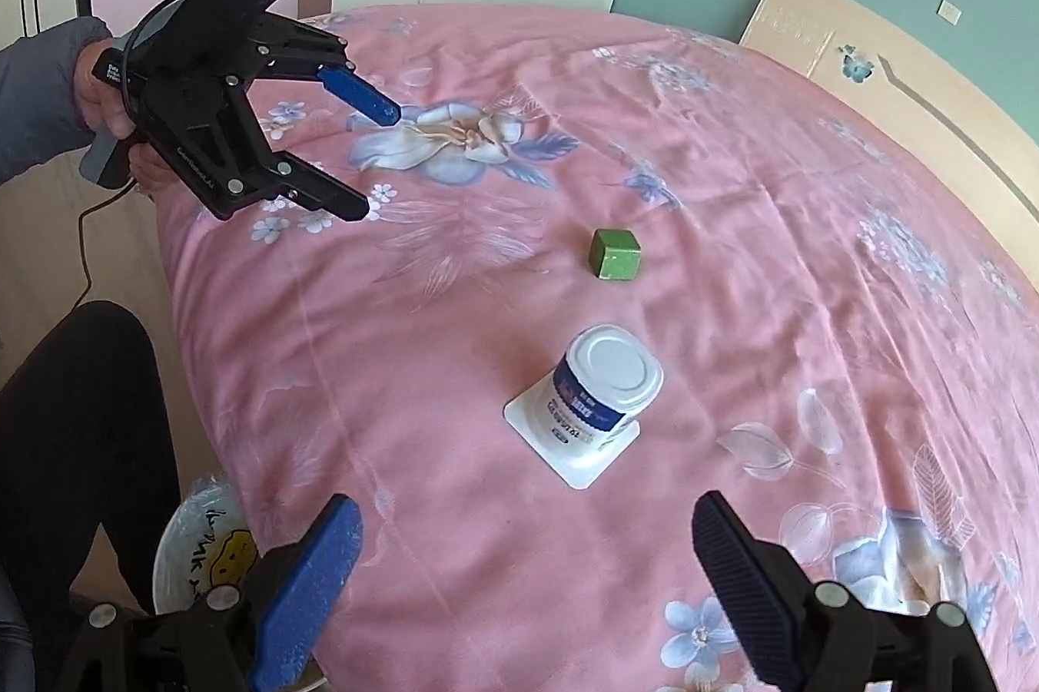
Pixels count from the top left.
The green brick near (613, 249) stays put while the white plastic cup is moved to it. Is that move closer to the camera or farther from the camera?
Farther.
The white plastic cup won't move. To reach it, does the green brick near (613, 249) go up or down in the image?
Down.
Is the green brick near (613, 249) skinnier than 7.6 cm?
Yes.
